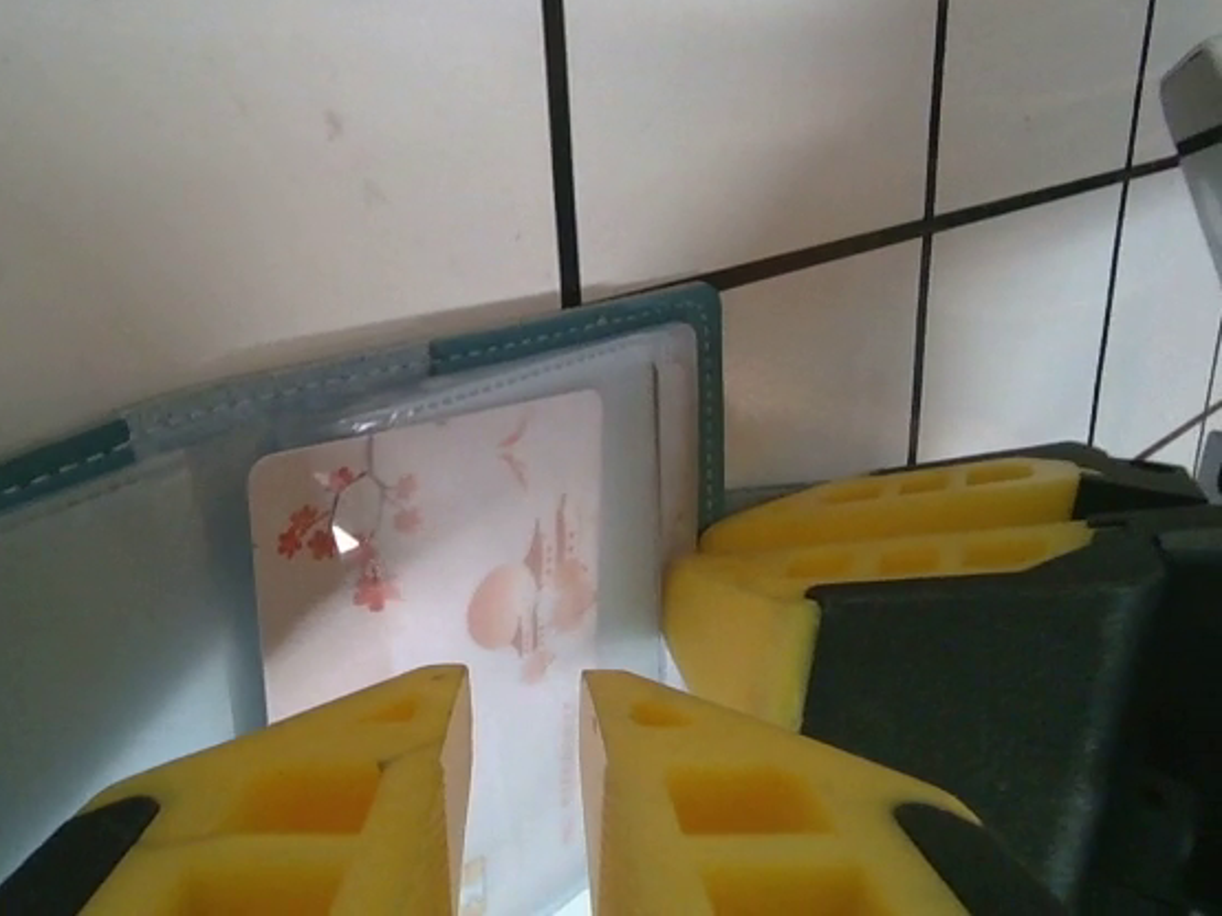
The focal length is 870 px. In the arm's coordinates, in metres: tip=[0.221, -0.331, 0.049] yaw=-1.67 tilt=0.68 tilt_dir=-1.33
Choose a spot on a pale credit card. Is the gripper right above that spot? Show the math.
Pale credit card: at (441, 542)
Where the gripper would land: (399, 610)
Offset right in the image ≈ 0.007 m
Offset up in the image ≈ 0.008 m
Image right, in the arm's axes = (cos(yaw), sin(yaw)) = (cos(-1.67), sin(-1.67)) = (-0.099, -0.995)
Image up, in the arm's axes = (-sin(yaw), cos(yaw)) = (0.995, -0.099)
Move = offset right × image right + offset up × image up = 0.007 × (-0.099, -0.995) + 0.008 × (0.995, -0.099) = (0.007, -0.008) m
Target = tip + move = (0.221, -0.331) + (0.007, -0.008) = (0.228, -0.339) m
Length of the move = √(0.007² + (-0.008)²) = 0.011 m
Lined up (within 0.02 m)? 0.011 < 0.02, so yes
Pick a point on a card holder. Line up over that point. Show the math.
Card holder: at (540, 335)
Where the gripper would land: (399, 610)
Offset right in the image ≈ 0.031 m
Offset up in the image ≈ 0.032 m
Image right, in the arm's axes = (cos(yaw), sin(yaw)) = (cos(-1.67), sin(-1.67)) = (-0.099, -0.995)
Image up, in the arm's axes = (-sin(yaw), cos(yaw)) = (0.995, -0.099)
Move = offset right × image right + offset up × image up = 0.031 × (-0.099, -0.995) + 0.032 × (0.995, -0.099) = (0.029, -0.034) m
Target = tip + move = (0.221, -0.331) + (0.029, -0.034) = (0.250, -0.365) m
Length of the move = √(0.029² + (-0.034)²) = 0.045 m
Lined up before the move (within 0.02 m)? 0.045 ≥ 0.02, so no
